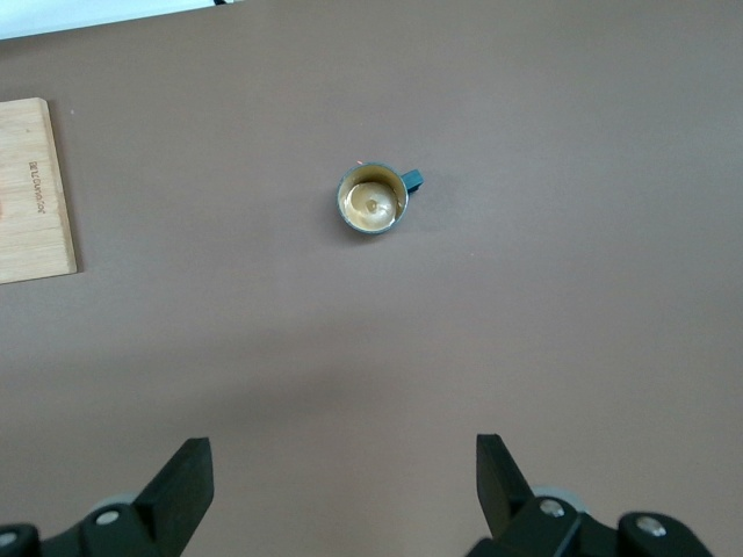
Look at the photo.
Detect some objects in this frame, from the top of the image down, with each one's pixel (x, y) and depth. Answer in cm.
blue mug: [373, 197], 60.5 cm
wooden board: [35, 237], 60.7 cm

